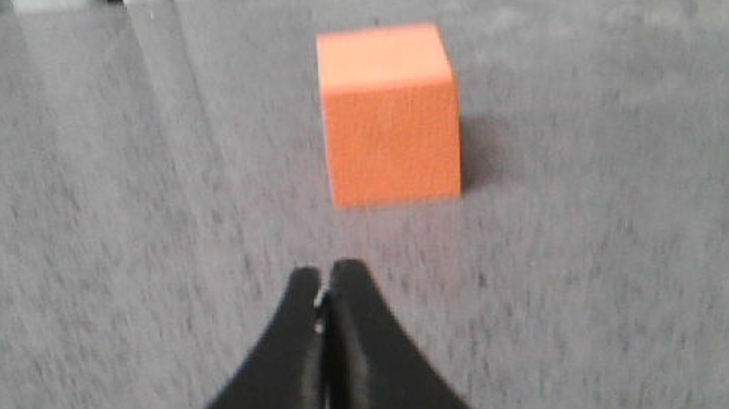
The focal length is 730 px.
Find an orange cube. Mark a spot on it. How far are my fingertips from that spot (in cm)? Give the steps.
Where the fingertips would meet: pixel (344, 320), depth ≈ 11.7 cm
Orange cube: pixel (387, 114), depth ≈ 31.7 cm
Ahead = object depth - fingertip depth = 31.7 - 11.7 = 20.0 cm
Right of the fingertips ≈ 2.4 cm
Down from the fingertips ≈ -3.4 cm
Distance = sqrt(ahead^2 + right^2 + down^2) = sqrt(20.0^2 + 2.4^2 + (-3.4)^2) = 20.4 cm
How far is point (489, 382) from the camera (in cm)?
23.9
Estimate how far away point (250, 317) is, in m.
0.279
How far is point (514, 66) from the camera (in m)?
0.463
